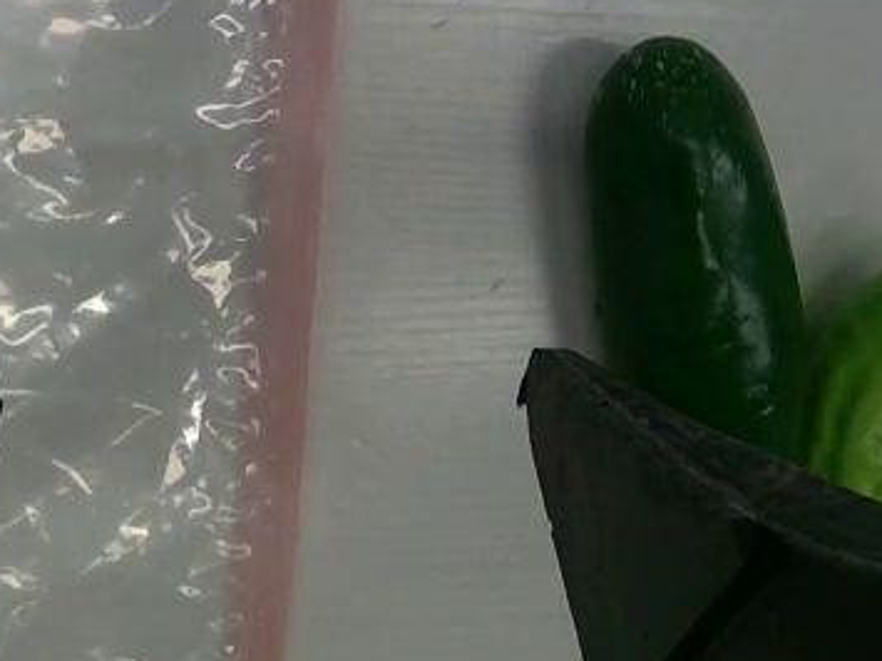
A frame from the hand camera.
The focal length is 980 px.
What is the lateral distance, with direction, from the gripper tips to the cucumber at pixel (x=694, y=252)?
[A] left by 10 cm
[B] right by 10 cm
B
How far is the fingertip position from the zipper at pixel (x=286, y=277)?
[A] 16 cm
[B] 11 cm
B
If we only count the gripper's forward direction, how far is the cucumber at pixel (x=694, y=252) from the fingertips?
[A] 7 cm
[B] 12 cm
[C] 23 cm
A
